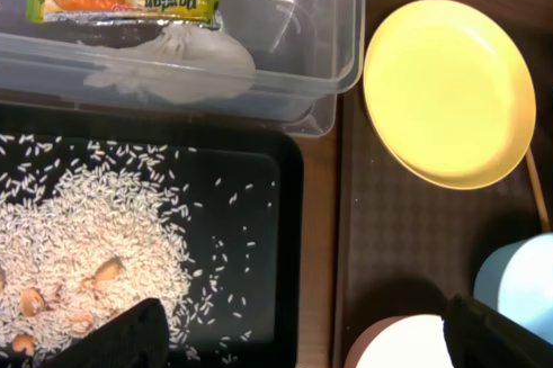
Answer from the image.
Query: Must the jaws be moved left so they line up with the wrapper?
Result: yes
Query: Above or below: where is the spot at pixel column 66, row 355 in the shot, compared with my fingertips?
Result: The spot at pixel column 66, row 355 appears below the fingertips in the shot.
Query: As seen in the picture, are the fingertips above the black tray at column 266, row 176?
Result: No.
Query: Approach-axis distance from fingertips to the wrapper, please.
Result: Close to 24.1 centimeters.
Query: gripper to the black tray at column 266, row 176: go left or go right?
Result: Pretty sure it's left.
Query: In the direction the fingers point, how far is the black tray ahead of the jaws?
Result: The black tray is 20.9 centimeters ahead.
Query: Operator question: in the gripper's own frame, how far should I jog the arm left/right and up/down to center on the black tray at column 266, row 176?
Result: Shift 3.0 centimeters left and 5.5 centimeters down.
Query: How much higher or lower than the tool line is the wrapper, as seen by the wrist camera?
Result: Offset is 7.8 centimeters up.
